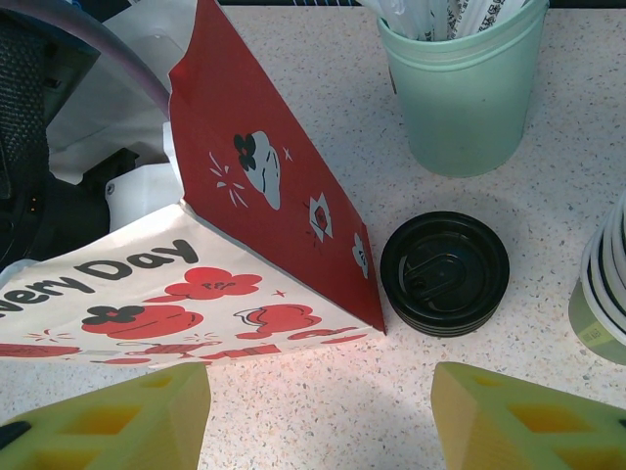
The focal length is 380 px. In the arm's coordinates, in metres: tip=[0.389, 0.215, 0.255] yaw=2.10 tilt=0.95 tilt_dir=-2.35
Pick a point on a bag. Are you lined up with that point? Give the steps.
Bag: at (255, 266)
Where the gripper would land if lowered vertically: (426, 409)
Offset right in the picture ≈ -0.037 m
Offset up in the picture ≈ 0.045 m
Picture right, in the arm's axes = (cos(yaw), sin(yaw)) = (cos(2.10), sin(2.10)) = (-0.505, 0.863)
Picture up, in the arm's axes = (-sin(yaw), cos(yaw)) = (-0.863, -0.505)
Move = offset right × picture right + offset up × picture up = -0.037 × (-0.505, 0.863) + 0.045 × (-0.863, -0.505) = (-0.020, -0.055) m
Goal = tip + move = (0.389, 0.215) + (-0.020, -0.055) = (0.369, 0.160) m
Distance to move = √((-0.020)² + (-0.055)²) = 0.059 m
Lined up (within 0.02 m)? 0.059 ≥ 0.02, so no
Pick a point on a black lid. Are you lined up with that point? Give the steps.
Black lid: at (444, 263)
Where the gripper would land if lowered vertically: (426, 409)
Offset right in the picture ≈ 0.030 m
Offset up in the picture ≈ 0.101 m
Picture right, in the arm's axes = (cos(yaw), sin(yaw)) = (cos(2.10), sin(2.10)) = (-0.505, 0.863)
Picture up, in the arm's axes = (-sin(yaw), cos(yaw)) = (-0.863, -0.505)
Move = offset right × picture right + offset up × picture up = 0.030 × (-0.505, 0.863) + 0.101 × (-0.863, -0.505) = (-0.102, -0.025) m
Goal = tip + move = (0.389, 0.215) + (-0.102, -0.025) = (0.287, 0.190) m
Distance to move = √((-0.102)² + (-0.025)²) = 0.105 m
Lined up (within 0.02 m)? 0.105 ≥ 0.02, so no
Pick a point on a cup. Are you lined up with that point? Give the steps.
Cup: at (464, 88)
Where the gripper would land if lowered vertically: (426, 409)
Offset right in the picture ≈ 0.062 m
Offset up in the picture ≈ 0.195 m
Picture right, in the arm's axes = (cos(yaw), sin(yaw)) = (cos(2.10), sin(2.10)) = (-0.505, 0.863)
Picture up, in the arm's axes = (-sin(yaw), cos(yaw)) = (-0.863, -0.505)
Move = offset right × picture right + offset up × picture up = 0.062 × (-0.505, 0.863) + 0.195 × (-0.863, -0.505) = (-0.200, -0.045) m
Goal = tip + move = (0.389, 0.215) + (-0.200, -0.045) = (0.189, 0.170) m
Distance to move = √((-0.200)² + (-0.045)²) = 0.205 m
Lined up (within 0.02 m)? 0.205 ≥ 0.02, so no
